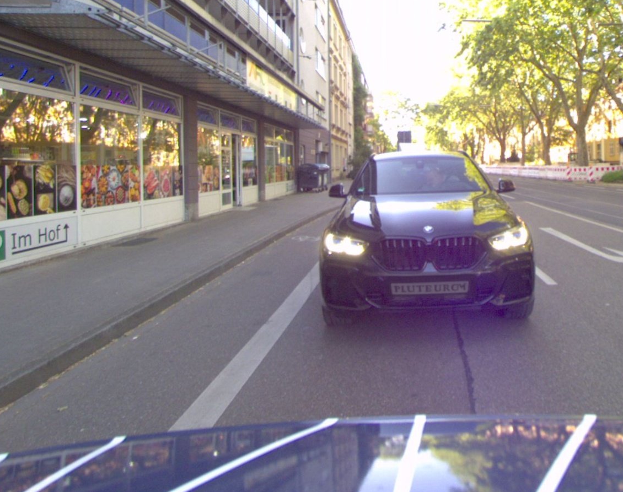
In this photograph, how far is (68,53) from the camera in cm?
809

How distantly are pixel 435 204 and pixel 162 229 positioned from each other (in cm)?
784

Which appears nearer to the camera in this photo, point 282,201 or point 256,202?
point 256,202

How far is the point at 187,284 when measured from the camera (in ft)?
24.1

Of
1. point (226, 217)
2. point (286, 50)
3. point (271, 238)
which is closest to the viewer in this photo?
point (271, 238)

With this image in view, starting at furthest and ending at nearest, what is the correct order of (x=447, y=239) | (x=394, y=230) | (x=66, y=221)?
(x=66, y=221), (x=394, y=230), (x=447, y=239)

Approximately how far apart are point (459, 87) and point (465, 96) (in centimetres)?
156

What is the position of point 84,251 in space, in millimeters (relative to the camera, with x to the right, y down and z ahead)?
(-3465, -1, 9214)

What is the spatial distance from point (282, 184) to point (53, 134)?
473 inches

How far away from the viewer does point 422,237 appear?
419cm

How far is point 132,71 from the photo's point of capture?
30.8 ft

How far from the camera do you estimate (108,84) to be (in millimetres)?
9924

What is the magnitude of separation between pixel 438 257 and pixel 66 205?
21.9 ft

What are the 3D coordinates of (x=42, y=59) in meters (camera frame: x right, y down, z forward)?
(-3.68, -2.69, 7.79)

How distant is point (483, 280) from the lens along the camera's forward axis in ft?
13.3

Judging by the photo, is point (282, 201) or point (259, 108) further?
point (282, 201)

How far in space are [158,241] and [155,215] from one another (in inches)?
28.7

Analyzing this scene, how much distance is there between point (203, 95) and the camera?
12308mm

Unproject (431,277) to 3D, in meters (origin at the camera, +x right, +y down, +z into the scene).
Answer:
(1.00, 0.25, 4.00)

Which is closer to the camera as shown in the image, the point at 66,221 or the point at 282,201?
the point at 66,221

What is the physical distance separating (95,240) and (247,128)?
10.1 metres

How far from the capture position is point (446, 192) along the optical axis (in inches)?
242

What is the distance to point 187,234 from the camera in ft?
38.7
